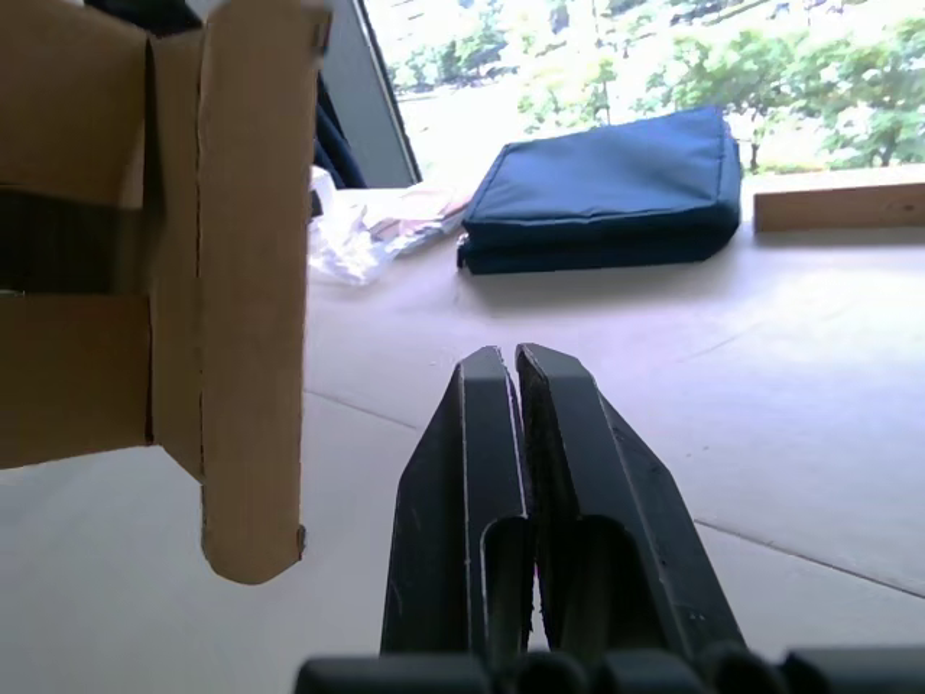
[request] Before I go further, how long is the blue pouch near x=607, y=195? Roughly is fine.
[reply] about 21 cm
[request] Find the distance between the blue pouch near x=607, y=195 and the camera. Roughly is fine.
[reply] about 45 cm
